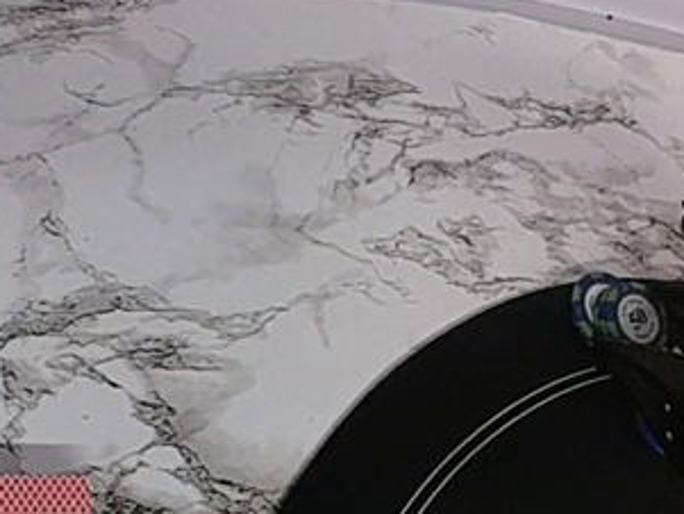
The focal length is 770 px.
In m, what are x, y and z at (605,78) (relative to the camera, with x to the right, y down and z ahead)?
(0.162, -0.115, 0.455)

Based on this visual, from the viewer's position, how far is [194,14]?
40.1 centimetres

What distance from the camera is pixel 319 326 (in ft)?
1.144

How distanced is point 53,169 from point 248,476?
0.560 feet

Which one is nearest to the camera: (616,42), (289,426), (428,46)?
(289,426)

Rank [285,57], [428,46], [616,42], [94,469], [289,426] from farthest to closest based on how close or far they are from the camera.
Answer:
[616,42]
[428,46]
[285,57]
[289,426]
[94,469]

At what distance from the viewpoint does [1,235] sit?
13.02 inches

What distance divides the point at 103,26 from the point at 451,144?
0.641ft

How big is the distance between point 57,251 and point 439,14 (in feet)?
0.835

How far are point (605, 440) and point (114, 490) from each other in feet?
0.767

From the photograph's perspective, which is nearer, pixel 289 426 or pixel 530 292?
pixel 289 426

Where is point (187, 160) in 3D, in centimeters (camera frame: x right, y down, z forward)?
(-7.4, -4.8, 36.6)

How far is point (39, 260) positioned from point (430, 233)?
188 mm

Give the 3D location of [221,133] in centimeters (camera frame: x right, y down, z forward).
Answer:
(-5.9, -6.2, 37.6)

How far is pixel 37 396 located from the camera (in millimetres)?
307

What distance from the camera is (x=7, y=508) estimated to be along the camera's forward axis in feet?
0.888

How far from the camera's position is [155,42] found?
38.8 centimetres

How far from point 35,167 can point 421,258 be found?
0.630 ft

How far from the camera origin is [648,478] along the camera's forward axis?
0.354m

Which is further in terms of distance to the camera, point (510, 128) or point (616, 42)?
point (616, 42)

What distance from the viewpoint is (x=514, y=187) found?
0.404 meters

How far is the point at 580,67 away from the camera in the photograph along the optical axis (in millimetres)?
453

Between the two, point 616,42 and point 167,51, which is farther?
point 616,42
